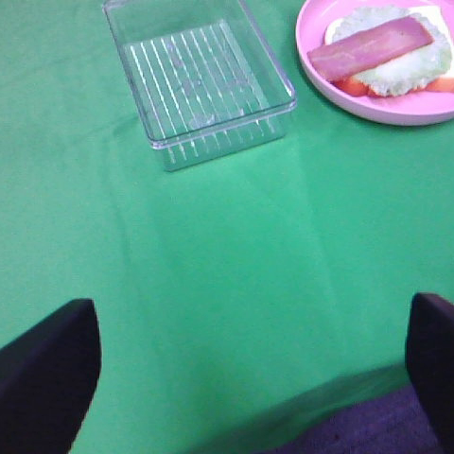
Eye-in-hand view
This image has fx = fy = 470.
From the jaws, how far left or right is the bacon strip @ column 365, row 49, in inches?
Close to 4.6 in right.
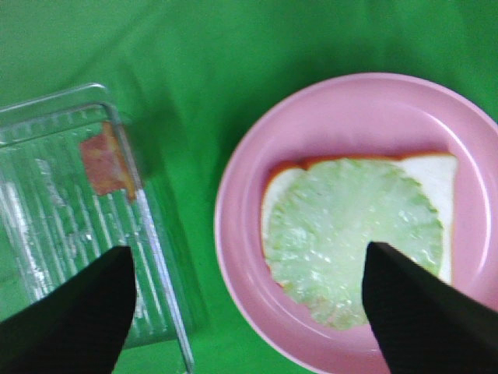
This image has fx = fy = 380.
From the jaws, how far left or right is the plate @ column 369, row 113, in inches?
Close to 3.4 in right.
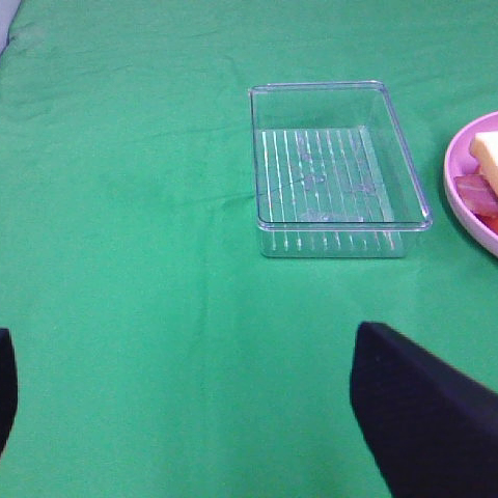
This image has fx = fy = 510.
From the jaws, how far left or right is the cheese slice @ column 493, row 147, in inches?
Close to 10.6 in right.
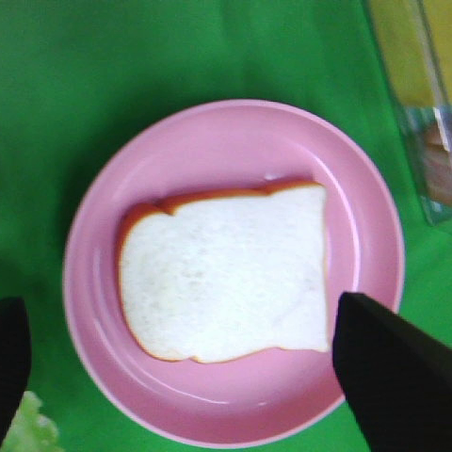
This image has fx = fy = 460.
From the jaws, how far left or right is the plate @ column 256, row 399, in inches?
Close to 2.0 in right.
